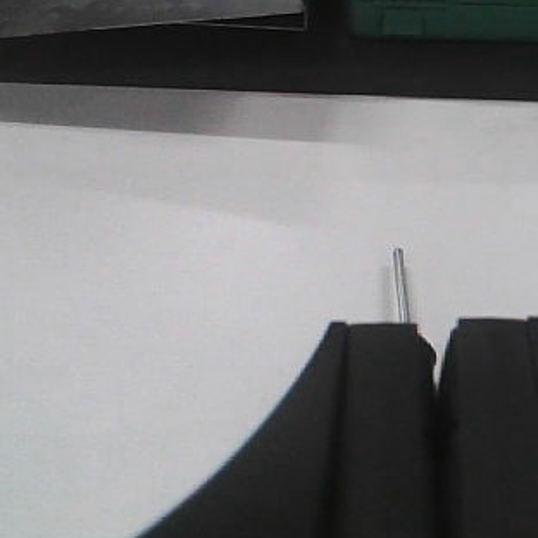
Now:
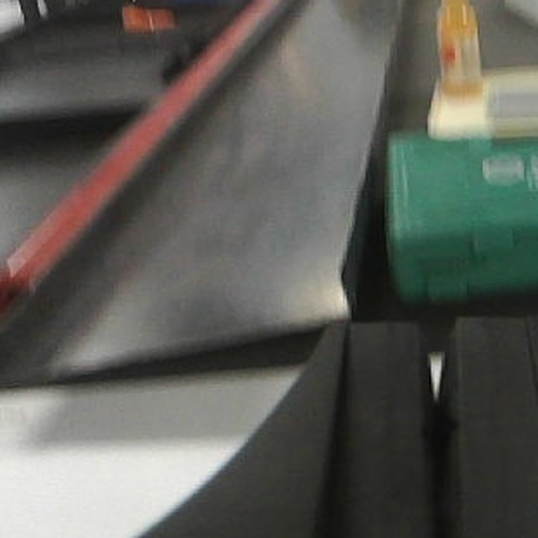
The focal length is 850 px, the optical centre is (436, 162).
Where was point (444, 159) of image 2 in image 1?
out of view
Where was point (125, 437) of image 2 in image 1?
[55, 118]
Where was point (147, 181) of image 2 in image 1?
out of view
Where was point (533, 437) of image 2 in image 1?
on the gripper
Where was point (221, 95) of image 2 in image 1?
out of view
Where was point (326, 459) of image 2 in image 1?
on the gripper
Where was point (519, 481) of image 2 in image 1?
on the gripper
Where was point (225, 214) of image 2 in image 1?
out of view
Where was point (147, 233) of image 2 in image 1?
out of view
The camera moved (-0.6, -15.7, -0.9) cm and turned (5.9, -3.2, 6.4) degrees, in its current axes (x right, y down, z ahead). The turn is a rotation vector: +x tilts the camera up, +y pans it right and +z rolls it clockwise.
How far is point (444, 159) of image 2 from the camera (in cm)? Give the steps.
Same point in image 1: out of view, so can't triangulate
Estimated depth ≈ 90.6 cm
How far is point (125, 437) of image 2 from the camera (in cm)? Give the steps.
Same point in image 1: (55, 118)
Lens distortion: small
Corrected for the turn = (55, 118) rotated by (-5.9, 3.2, -6.4) degrees = (112, 245)
Parallax in y = 245 - 437 = -192 px
Pixels from centre = 245 - 162 = 83 px
Depth = (focal length * move down - pixels from centre * move ahead) / parallax = (850 * (-15.7) - 83 * (-0.9)) / (-192) = (-13345 - (-74.7)) / (-192) = -13270.3 / (-192) = 69.1 cm
